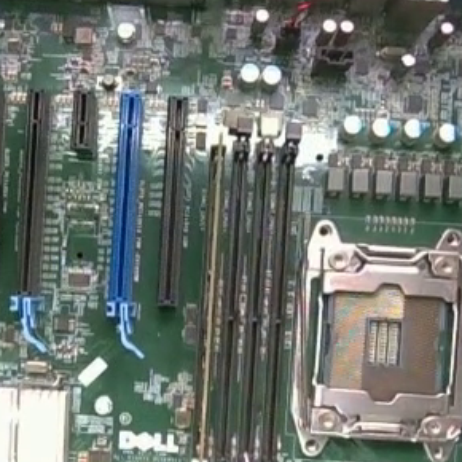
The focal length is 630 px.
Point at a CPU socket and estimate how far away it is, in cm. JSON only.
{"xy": [383, 311], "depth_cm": 27.4}
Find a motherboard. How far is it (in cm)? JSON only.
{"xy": [273, 217], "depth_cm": 27.7}
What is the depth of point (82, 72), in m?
0.278
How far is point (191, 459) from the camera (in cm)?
27.6
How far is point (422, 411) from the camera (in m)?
0.272
